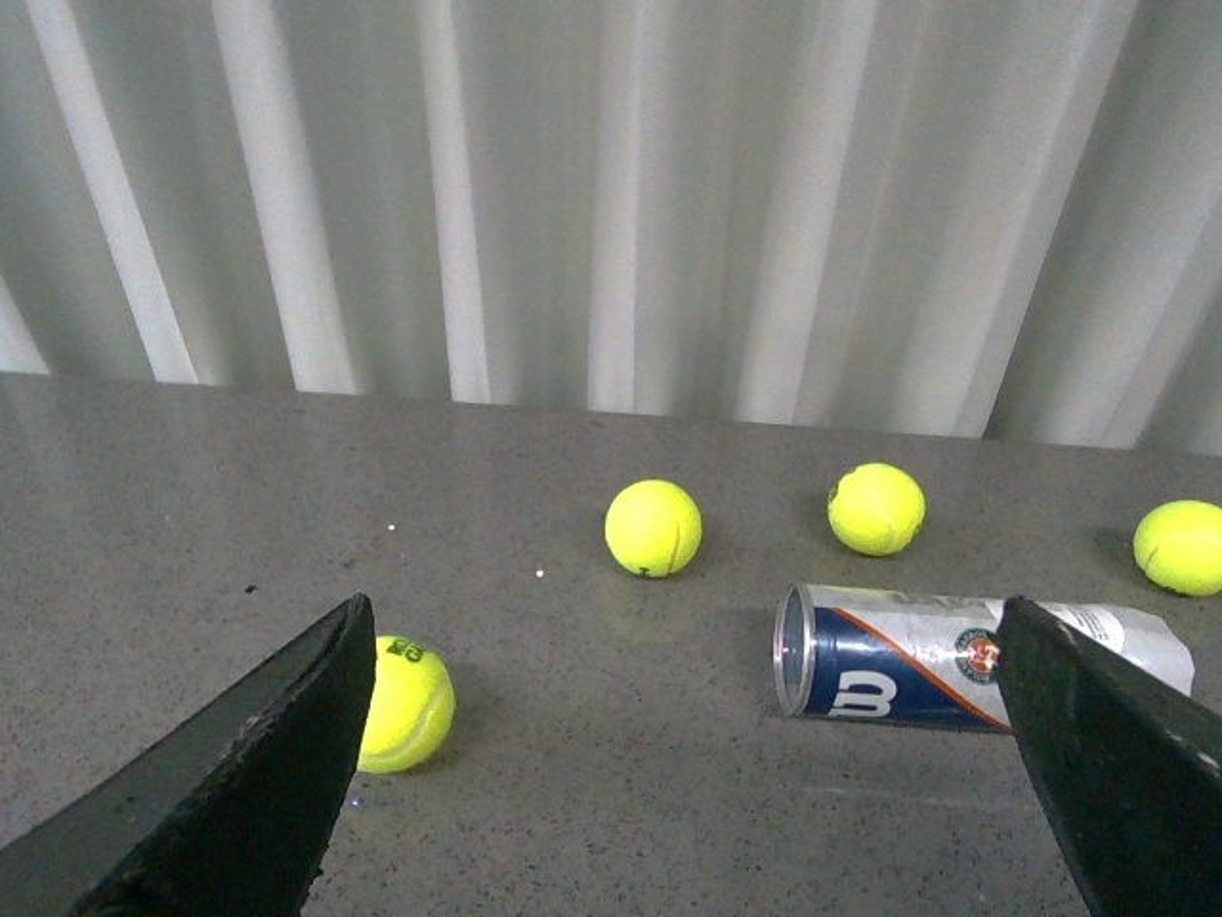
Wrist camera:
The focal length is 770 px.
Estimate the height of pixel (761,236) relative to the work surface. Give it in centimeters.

18.0

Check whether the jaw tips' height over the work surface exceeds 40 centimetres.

nope

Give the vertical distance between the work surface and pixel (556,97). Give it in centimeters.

27.8

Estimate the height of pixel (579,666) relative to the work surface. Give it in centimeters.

0.0

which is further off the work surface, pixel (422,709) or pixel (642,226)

pixel (642,226)

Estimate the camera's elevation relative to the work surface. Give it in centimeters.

34.1

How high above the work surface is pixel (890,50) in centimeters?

32.8

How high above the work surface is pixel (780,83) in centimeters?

29.9

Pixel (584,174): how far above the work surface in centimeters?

22.1

